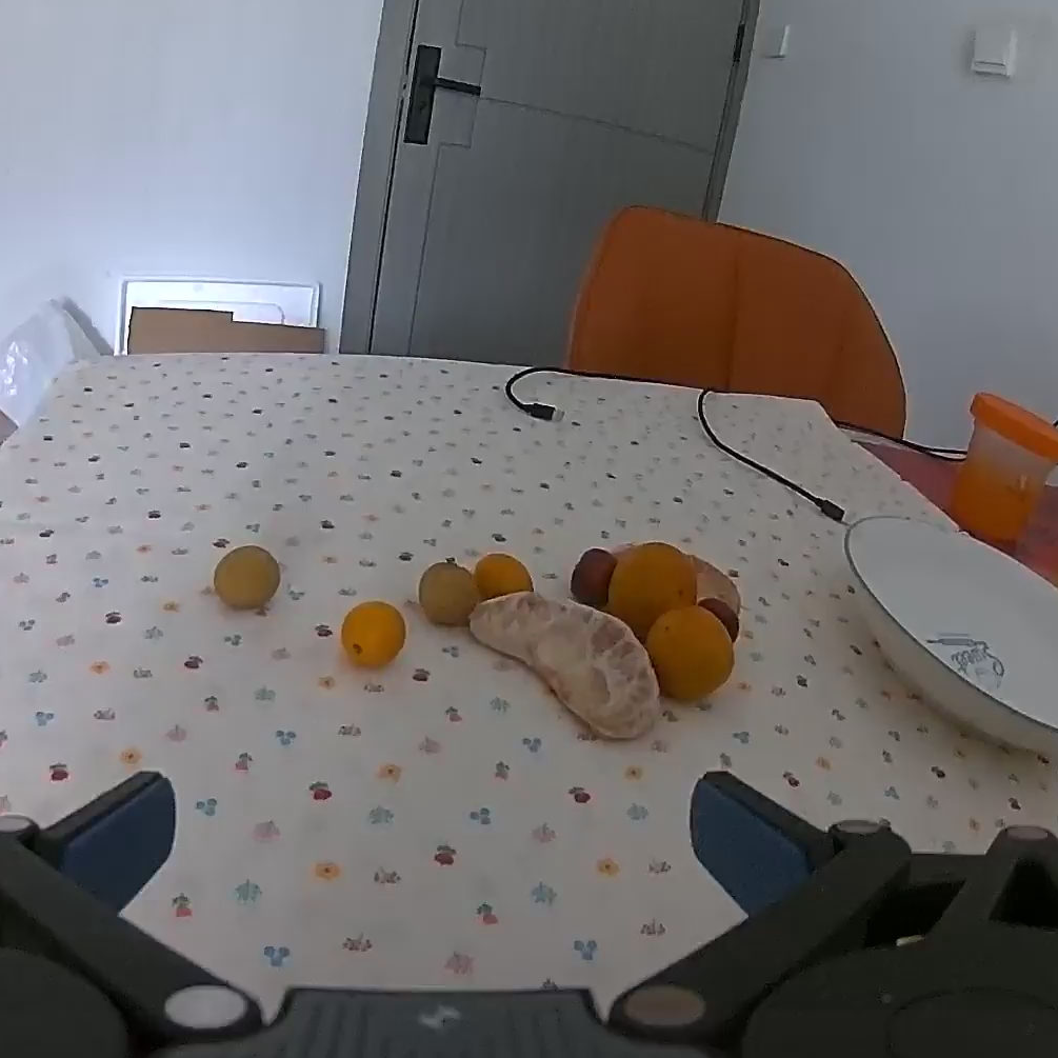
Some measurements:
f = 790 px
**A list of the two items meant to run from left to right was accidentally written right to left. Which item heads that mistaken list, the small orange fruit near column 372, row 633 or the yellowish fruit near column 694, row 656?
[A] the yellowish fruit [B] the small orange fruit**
[A] the yellowish fruit

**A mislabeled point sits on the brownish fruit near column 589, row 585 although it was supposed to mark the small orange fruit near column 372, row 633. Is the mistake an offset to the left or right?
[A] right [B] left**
[A] right

